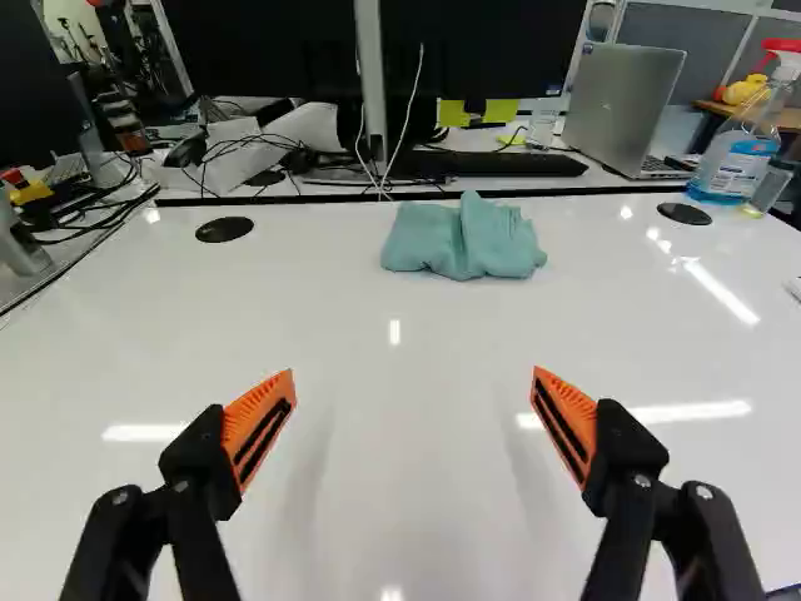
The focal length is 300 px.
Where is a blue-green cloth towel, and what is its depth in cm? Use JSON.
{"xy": [479, 238], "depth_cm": 43.7}
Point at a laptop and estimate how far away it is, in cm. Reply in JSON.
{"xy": [623, 84], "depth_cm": 62.6}
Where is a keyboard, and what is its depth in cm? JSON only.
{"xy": [416, 163], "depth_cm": 64.4}
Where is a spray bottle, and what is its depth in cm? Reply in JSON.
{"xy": [732, 168], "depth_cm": 53.8}
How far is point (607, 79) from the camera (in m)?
0.666
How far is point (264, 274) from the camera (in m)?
0.405
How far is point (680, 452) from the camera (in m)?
0.226
